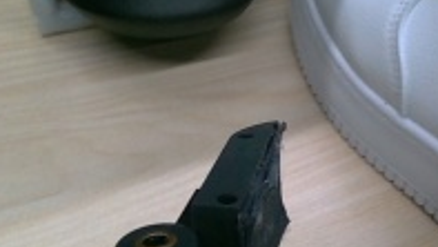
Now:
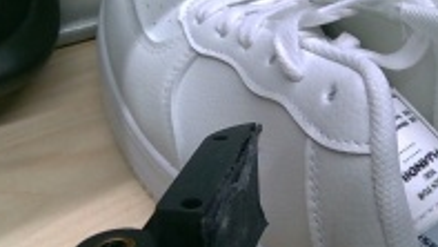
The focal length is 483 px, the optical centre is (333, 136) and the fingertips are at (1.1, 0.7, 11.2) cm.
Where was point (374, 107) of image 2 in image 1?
out of view
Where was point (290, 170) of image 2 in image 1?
out of view
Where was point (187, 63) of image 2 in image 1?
out of view
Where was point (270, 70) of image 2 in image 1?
out of view
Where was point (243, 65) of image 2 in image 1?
out of view
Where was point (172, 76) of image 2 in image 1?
[399, 10]
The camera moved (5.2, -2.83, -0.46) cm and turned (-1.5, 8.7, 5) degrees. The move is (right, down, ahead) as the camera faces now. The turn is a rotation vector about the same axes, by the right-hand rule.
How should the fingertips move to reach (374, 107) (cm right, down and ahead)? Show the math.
Match in image 1: out of view, so can't triangulate
Estimated depth ≈ 11.8 cm
Right of the camera = (x − centre x) × depth ÷ focal length = (374 − 333) × 11.8 ÷ 483 = 1.0 cm
Down from the camera = (y − centre y) × depth ÷ focal length = (107 − 136) × 11.8 ÷ 483 = -0.7 cm
Offset = (right, down, depth) − fingertips = (1.0, -0.7, 11.8) − (1.1, 0.7, 11.2) = (-0.1, -1.4, 0.6) cm
Between the fingers? maybe
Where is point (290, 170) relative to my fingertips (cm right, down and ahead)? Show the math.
Match in image 1: out of view, so can't triangulate
Estimated depth ≈ 13.8 cm
Right of the camera = (x − centre x) × depth ÷ focal length = (290 − 333) × 13.8 ÷ 483 = -1.2 cm
Down from the camera = (y − centre y) × depth ÷ focal length = (170 − 136) × 13.8 ÷ 483 = 1.0 cm
Offset = (right, down, depth) − fingertips = (-1.2, 1.0, 13.8) − (1.1, 0.7, 11.2) = (-2.3, 0.3, 2.6) cm
Between the fingers? no
